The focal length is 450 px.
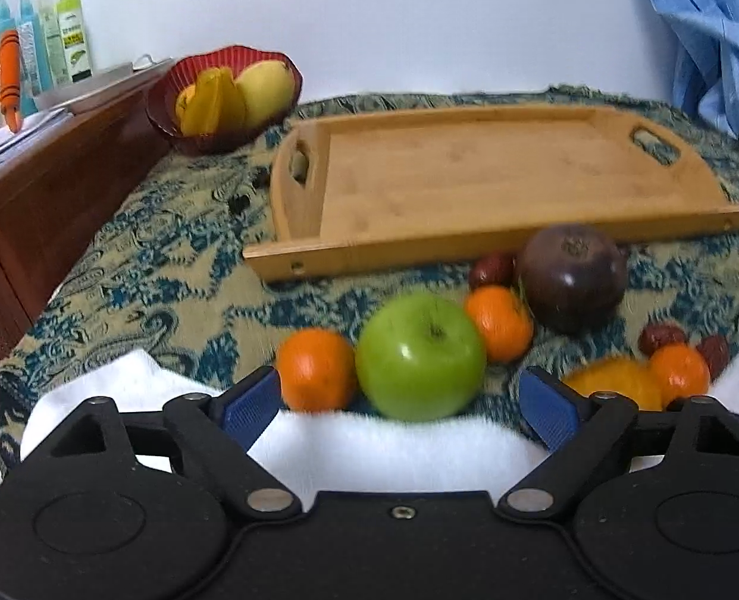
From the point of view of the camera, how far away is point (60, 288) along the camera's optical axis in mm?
336

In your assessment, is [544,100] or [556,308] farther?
[544,100]

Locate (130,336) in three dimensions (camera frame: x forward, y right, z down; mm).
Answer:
(267, -161, 27)

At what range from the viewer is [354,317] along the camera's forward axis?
258 mm

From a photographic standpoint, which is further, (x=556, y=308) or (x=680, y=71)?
(x=680, y=71)

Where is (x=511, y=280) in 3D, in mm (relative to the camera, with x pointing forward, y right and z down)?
(256, 84, -11)

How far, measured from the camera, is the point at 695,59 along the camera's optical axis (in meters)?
0.611

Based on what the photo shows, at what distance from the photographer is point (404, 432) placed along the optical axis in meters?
0.189

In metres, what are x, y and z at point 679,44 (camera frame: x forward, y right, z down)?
(0.630, 0.629, -0.514)

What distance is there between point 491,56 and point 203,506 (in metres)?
0.844

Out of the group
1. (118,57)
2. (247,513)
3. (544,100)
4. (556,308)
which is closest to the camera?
(247,513)

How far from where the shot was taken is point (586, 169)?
1.168 feet

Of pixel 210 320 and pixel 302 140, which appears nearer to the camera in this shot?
pixel 210 320

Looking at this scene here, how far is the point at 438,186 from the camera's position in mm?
348

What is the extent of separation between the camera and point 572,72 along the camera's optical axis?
72.1 centimetres

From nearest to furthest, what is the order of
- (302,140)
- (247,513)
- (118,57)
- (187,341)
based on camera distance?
1. (247,513)
2. (187,341)
3. (302,140)
4. (118,57)

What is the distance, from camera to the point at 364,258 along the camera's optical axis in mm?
271

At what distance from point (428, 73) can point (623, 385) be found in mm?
728

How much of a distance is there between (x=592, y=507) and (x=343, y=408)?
0.158 m

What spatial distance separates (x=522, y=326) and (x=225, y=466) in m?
0.176

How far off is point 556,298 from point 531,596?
0.196 meters

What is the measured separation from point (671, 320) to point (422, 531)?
24.8cm

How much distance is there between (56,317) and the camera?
0.302 m
